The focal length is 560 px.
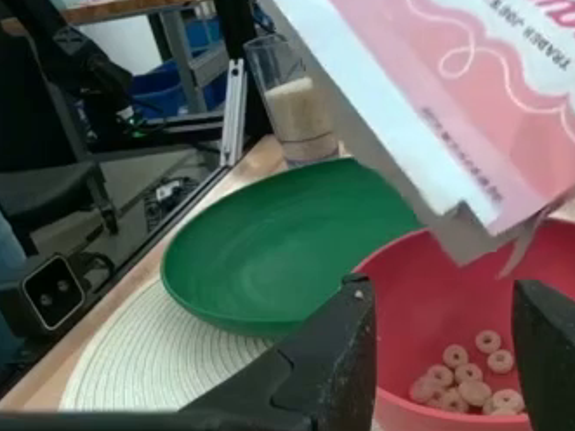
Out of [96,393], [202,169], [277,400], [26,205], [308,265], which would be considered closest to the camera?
[277,400]

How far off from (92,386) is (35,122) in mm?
2473

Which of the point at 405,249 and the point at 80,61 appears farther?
the point at 80,61

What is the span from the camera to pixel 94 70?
86.6 cm

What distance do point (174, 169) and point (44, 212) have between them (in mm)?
1142

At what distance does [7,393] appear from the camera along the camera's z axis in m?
0.412

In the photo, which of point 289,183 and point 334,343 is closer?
point 334,343

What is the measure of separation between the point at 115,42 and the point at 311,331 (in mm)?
3545

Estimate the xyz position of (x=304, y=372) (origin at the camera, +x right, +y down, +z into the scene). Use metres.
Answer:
(0.002, 0.019, 0.069)

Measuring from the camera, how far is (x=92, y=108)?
0.909 metres

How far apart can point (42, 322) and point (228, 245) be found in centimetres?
14.6

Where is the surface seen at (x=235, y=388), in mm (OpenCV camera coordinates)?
(-6, 20, 67)

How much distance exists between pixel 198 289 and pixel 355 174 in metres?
0.184

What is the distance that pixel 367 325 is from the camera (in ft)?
0.286

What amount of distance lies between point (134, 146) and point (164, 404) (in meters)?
0.635

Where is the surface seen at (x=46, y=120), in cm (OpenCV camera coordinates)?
(-103.2, -41.6, 266.6)

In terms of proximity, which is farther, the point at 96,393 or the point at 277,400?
the point at 96,393

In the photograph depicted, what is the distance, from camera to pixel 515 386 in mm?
277

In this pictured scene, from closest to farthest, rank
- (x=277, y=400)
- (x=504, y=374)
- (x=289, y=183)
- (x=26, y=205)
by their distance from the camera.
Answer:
1. (x=277, y=400)
2. (x=504, y=374)
3. (x=289, y=183)
4. (x=26, y=205)

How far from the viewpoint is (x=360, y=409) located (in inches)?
3.34

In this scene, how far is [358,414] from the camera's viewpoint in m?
0.085

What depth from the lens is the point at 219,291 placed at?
44.9 cm

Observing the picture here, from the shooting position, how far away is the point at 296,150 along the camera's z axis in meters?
0.631
